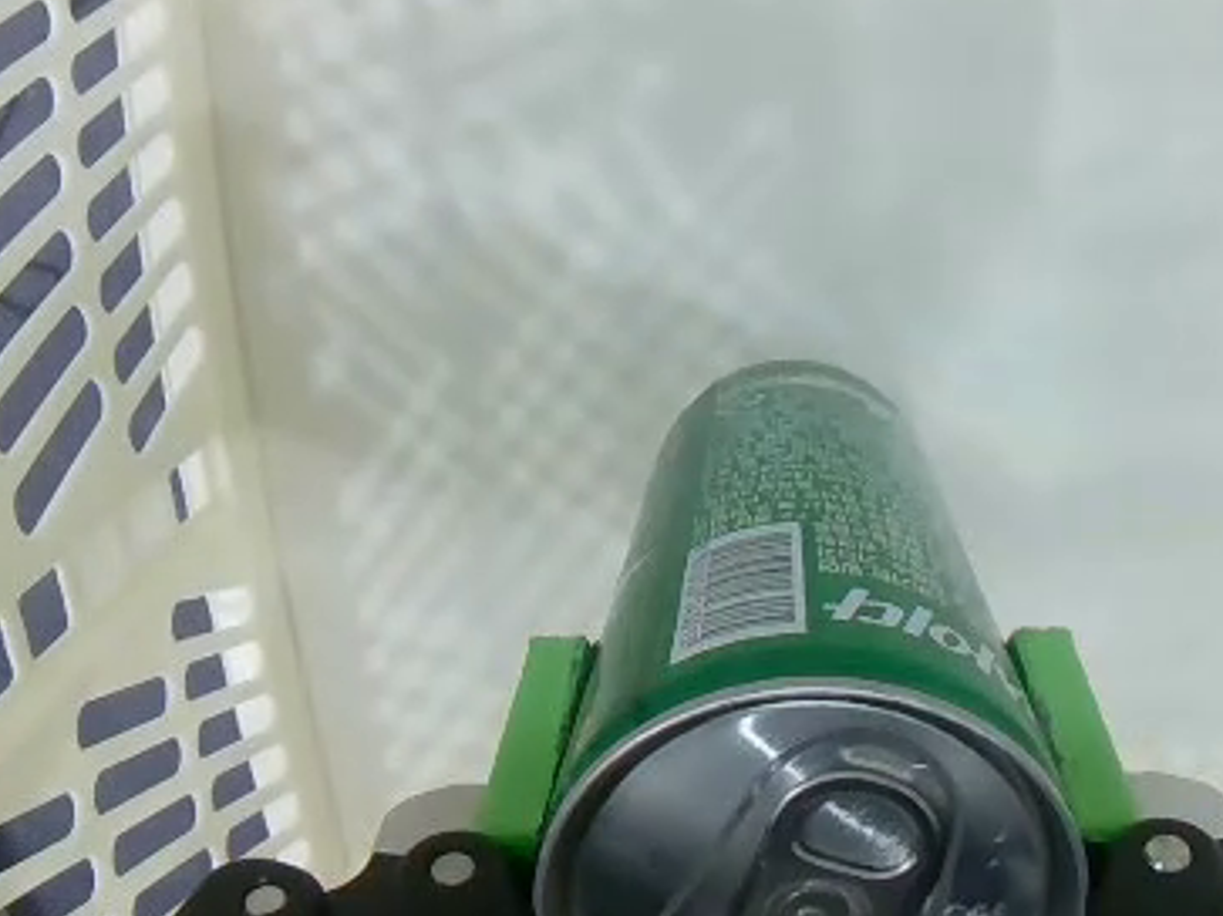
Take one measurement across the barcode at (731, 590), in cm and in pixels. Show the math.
Physical size ≈ 1.2 cm
Edge pixels: (682, 602), (800, 574)
Apparent size = √((800 - 682)² + (602 - 574)²) = 121 px
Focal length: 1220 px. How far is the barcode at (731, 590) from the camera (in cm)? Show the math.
Depth = focal length · physical size / apparent size = 1220 · 1.2 / 121 = 12.1 cm
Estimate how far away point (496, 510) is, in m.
0.232
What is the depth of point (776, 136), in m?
0.216
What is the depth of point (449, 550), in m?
0.234
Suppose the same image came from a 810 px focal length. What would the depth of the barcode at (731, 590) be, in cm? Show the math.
Depth = focal length · physical size / apparent size = 810 · 1.2 / 121 = 8.0 cm
